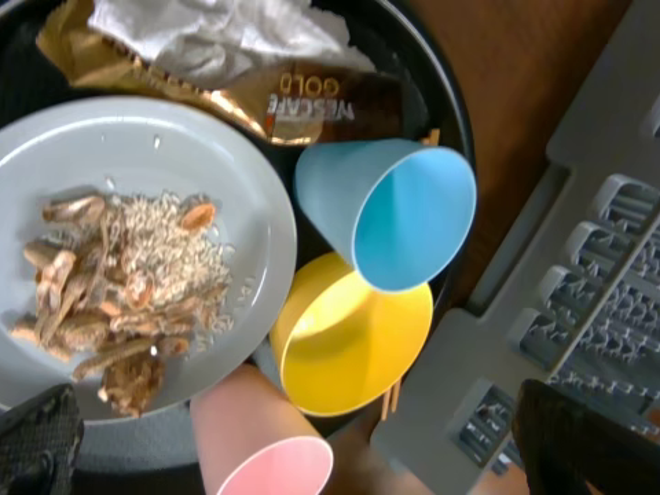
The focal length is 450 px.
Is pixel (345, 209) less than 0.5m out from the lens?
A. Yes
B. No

A.

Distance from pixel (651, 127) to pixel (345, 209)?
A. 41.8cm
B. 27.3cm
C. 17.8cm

B.

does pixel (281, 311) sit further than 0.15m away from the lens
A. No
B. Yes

B.

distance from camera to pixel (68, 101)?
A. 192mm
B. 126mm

A.

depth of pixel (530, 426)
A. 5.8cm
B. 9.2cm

B.

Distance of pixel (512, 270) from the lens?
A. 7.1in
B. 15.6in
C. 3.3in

B.

